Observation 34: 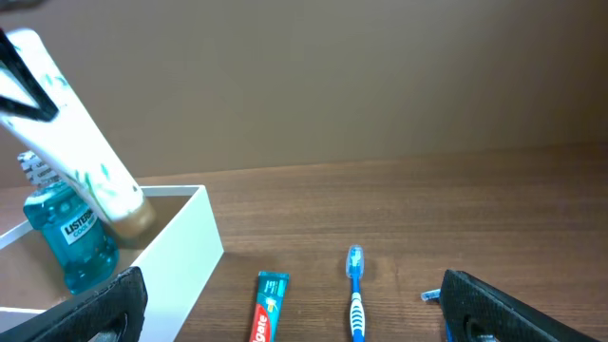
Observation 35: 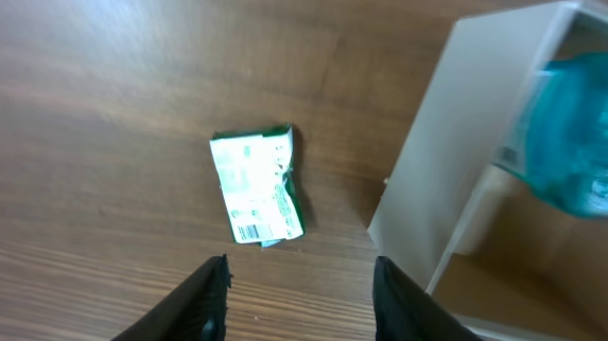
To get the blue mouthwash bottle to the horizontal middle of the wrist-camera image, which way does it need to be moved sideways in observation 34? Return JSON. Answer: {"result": "right"}
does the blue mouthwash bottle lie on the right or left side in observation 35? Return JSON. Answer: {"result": "right"}
